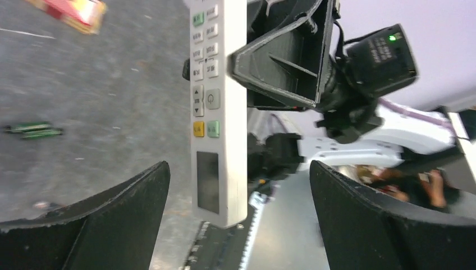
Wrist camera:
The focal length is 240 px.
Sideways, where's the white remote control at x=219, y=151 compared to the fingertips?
1.1 cm to the left.
